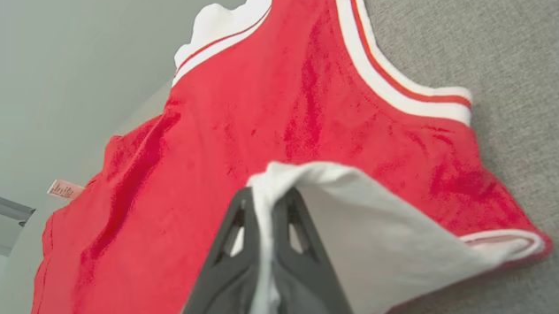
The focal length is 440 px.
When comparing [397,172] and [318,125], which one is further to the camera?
[318,125]

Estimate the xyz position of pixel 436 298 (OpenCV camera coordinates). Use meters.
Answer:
(0.058, 0.053, 0.163)

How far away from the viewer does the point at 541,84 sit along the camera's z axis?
0.557 ft

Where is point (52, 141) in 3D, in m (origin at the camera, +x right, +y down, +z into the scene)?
(-0.457, -0.030, 0.843)

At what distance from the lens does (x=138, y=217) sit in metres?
0.361

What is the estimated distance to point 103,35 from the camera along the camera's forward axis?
0.693 metres

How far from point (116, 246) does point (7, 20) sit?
1.608 ft

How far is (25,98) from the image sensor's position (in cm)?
75.7

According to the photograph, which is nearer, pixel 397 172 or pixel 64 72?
pixel 397 172

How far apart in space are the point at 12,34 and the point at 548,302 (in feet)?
2.533

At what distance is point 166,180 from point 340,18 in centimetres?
18.6

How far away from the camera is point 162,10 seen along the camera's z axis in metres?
0.676

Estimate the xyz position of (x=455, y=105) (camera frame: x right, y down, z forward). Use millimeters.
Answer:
(73, -21, 186)

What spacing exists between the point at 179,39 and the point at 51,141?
0.355 meters

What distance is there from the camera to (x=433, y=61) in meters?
0.210

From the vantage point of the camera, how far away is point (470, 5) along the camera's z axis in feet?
0.686

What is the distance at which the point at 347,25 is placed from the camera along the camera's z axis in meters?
0.263

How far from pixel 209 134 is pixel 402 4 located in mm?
156

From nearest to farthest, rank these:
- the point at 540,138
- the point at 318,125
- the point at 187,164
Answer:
the point at 540,138
the point at 318,125
the point at 187,164

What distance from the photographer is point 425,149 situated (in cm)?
18.6

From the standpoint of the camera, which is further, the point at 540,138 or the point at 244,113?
the point at 244,113

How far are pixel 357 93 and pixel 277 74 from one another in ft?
0.234

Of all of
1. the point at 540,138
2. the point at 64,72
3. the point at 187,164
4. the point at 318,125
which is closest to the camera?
the point at 540,138
